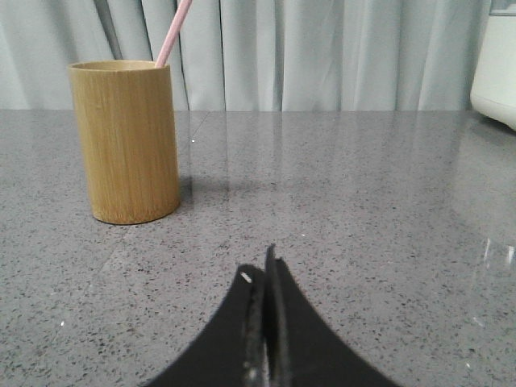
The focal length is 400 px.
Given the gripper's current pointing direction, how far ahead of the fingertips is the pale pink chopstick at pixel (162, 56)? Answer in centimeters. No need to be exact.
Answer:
24
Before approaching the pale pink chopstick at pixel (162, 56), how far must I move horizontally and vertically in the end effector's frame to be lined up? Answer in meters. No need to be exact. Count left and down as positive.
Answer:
(+0.08, -0.05)
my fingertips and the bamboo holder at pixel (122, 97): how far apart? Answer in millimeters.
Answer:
236
